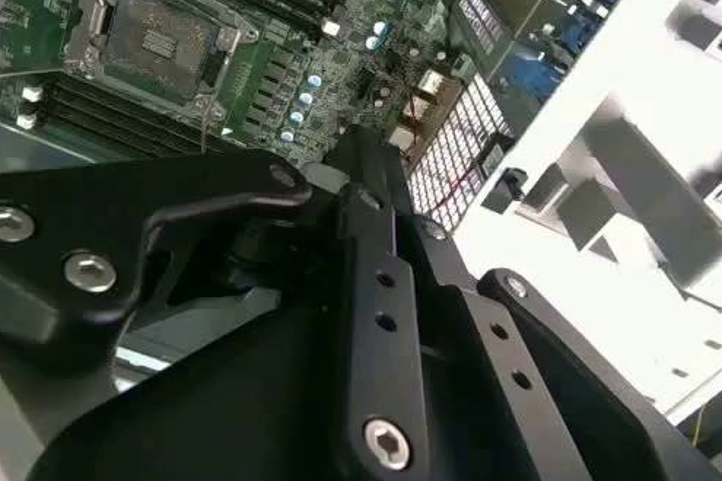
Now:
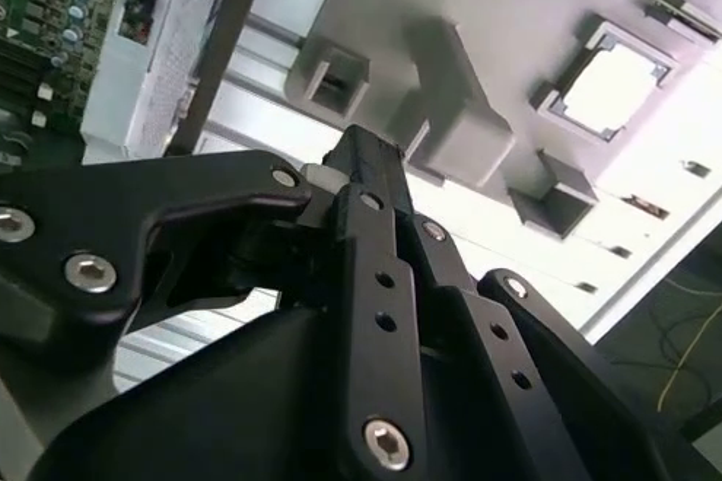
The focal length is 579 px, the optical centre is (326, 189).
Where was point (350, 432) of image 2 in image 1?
on the gripper
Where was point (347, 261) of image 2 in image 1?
on the gripper
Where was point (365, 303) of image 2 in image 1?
on the gripper
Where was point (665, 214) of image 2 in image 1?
out of view
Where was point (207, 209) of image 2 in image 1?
on the gripper
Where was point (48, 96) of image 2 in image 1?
hidden
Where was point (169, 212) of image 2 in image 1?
on the gripper
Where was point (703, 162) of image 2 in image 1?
out of view
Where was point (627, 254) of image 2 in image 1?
out of view
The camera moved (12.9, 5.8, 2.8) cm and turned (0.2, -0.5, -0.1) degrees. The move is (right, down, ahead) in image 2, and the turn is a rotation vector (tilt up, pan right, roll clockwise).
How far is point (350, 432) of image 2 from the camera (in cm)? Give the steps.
In image 1: it moves with the camera, so can't triangulate
Depth ≈ 6.2 cm
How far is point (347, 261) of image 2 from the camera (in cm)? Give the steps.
In image 1: it moves with the camera, so can't triangulate
Depth ≈ 9.3 cm
